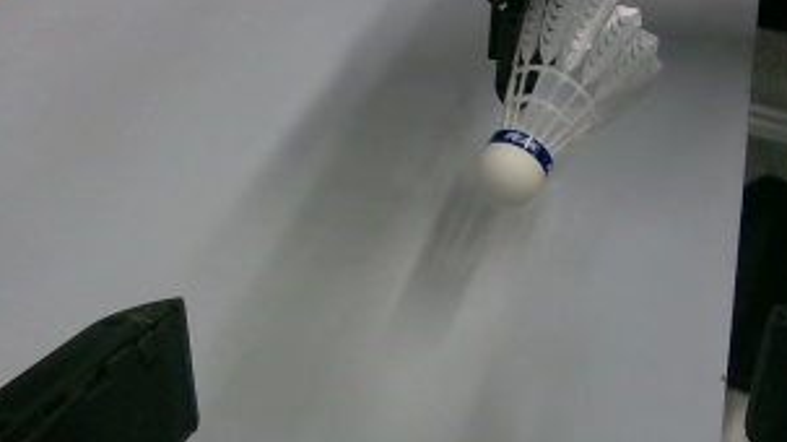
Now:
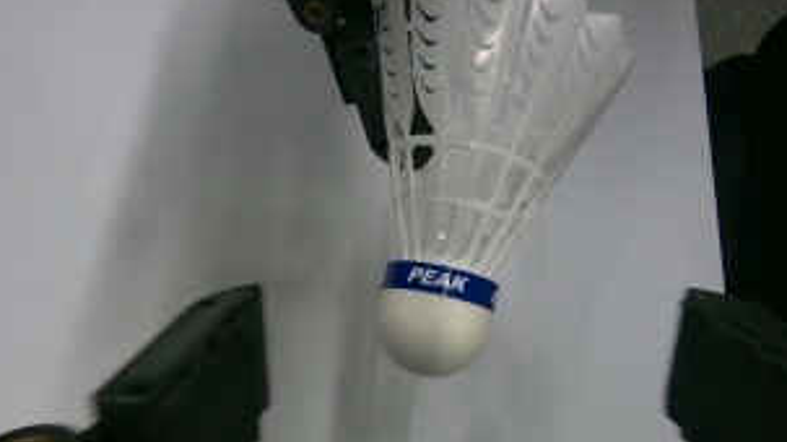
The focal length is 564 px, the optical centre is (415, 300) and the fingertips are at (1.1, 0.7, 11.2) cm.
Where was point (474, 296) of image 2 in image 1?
[539, 157]
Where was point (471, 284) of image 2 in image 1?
[539, 151]
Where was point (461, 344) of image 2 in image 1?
[525, 182]
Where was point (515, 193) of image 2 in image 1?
[577, 112]
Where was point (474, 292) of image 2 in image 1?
[540, 155]
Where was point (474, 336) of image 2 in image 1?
[533, 180]
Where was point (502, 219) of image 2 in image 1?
[565, 124]
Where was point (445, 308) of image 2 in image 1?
[521, 156]
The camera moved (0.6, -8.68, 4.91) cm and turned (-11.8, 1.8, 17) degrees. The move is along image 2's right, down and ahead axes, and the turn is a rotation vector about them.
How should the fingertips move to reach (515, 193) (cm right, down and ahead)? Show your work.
Match in image 1: (577, 112)
Lens distortion: small
Without the rotation = (577, 112) rotated by (11.8, -1.8, -17) degrees = (488, -68)
Parallax in y = -68 − 193 = -261 px
Pixels from centre = -68 − 300 = -368 px
Depth = (focal length × move down − pixels from centre × move ahead) / parallax = (564 × (-8.68) − (-368) × 4.91) / (-261) = (-4895.52 − (-1806.88)) / (-261) = -3088.64 / (-261) = 11.8 cm
Right of the camera = (x − centre x) × depth / focal length = (515 − 415) × 11.8 / 564 = 2.1 cm
Down from the camera = (y − centre y) × depth / focal length = (193 − 300) × 11.8 / 564 = -2.2 cm
From the fingertips = (right, down, depth) − fingertips = (2.1, -2.2, 11.8) − (1.1, 0.7, 11.2) = (1.0, -2.9, 0.6) cm
Is that point where the fingertips would close? no
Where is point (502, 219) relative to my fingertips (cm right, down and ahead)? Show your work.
Match in image 1: (565, 124)
Lens distortion: small
Without the rotation = (565, 124) rotated by (11.8, -1.8, -17) degrees = (479, -50)
Parallax in y = -50 − 219 = -269 px
Pixels from centre = -50 − 300 = -350 px
Depth = (focal length × move down − pixels from centre × move ahead) / parallax = (564 × (-8.68) − (-350) × 4.91) / (-269) = (-4895.52 − (-1718.5)) / (-269) = -3177.02 / (-269) = 11.8 cm
Right of the camera = (x − centre x) × depth / focal length = (502 − 415) × 11.8 / 564 = 1.8 cm
Down from the camera = (y − centre y) × depth / focal length = (219 − 300) × 11.8 / 564 = -1.7 cm
From the fingertips = (right, down, depth) − fingertips = (1.8, -1.7, 11.8) − (1.1, 0.7, 11.2) = (0.7, -2.4, 0.6) cm
Is that point where the fingertips would close? no
